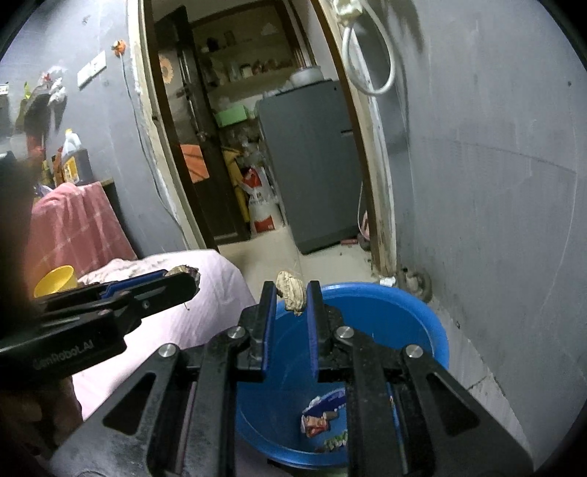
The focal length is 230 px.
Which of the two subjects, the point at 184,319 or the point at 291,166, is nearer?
the point at 184,319

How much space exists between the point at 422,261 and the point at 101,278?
1.014 m

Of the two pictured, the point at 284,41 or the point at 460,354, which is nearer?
the point at 460,354

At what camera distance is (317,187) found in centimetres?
110.2

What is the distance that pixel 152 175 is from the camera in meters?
0.666

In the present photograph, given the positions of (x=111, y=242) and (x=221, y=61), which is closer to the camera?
(x=111, y=242)

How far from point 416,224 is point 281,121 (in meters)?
0.741

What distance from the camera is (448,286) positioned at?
0.609 meters

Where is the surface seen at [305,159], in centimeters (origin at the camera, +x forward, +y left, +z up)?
(104.1, -7.9, 35.4)

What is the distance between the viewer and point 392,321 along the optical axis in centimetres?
28.5

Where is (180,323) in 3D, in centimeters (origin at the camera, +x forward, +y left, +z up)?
(21.8, 12.2, -10.1)

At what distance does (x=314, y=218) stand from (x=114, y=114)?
1057mm

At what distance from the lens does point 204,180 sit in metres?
1.495

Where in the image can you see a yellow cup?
[55,281]

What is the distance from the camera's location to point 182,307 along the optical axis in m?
0.239

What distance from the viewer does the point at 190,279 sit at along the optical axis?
132 millimetres

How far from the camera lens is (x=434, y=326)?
8.00 inches

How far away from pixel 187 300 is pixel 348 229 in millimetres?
1159

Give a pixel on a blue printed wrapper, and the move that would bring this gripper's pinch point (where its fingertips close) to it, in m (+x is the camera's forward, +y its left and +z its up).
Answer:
[323,415], offset (0.212, -0.068, -0.330)
